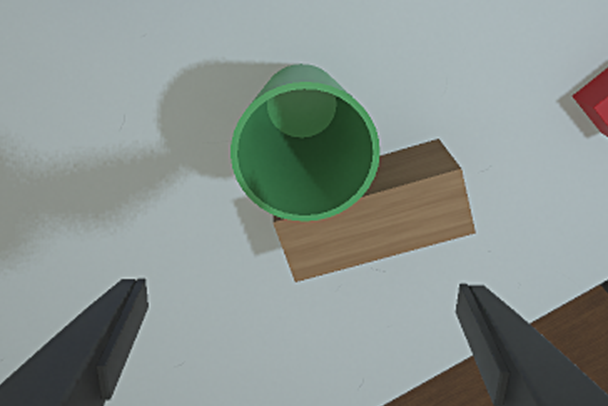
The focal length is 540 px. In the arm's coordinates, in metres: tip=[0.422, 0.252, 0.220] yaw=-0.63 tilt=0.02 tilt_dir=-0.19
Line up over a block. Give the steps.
Block: at (386, 216)
Where the gripper would land: (295, 108)
Error right in the picture ~ 0.049 m
Error up in the picture ~ -0.046 m
Picture right, in the arm's axes = (cos(yaw), sin(yaw)) = (cos(-0.63), sin(-0.63)) = (0.808, -0.589)
Picture up, in the arm's axes = (-sin(yaw), cos(yaw)) = (0.589, 0.808)
Move = error right * picture right + error up * picture up = 0.049 * (0.808, -0.589) + (-0.046) * (0.589, 0.808) = (0.012, -0.066) m
Target = tip + move = (0.422, 0.252) + (0.012, -0.066) = (0.434, 0.186) m
Distance to move = sqrt(0.012**2 + (-0.066)**2) = 0.067 m
Lined up already (within 0.02 m)? 0.067 >= 0.02, so no
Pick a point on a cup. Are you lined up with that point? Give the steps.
Cup: at (304, 146)
Where the gripper would land: (295, 108)
Error right in the picture ~ 0.006 m
Error up in the picture ~ -0.018 m
Picture right, in the arm's axes = (cos(yaw), sin(yaw)) = (cos(-0.63), sin(-0.63)) = (0.808, -0.589)
Picture up, in the arm's axes = (-sin(yaw), cos(yaw)) = (0.589, 0.808)
Move = error right * picture right + error up * picture up = 0.006 * (0.808, -0.589) + (-0.018) * (0.589, 0.808) = (-0.006, -0.018) m
Target = tip + move = (0.422, 0.252) + (-0.006, -0.018) = (0.416, 0.234) m
Distance to move = sqrt((-0.006)**2 + (-0.018)**2) = 0.019 m
Lined up (within 0.02 m)? 0.019 < 0.02, so yes
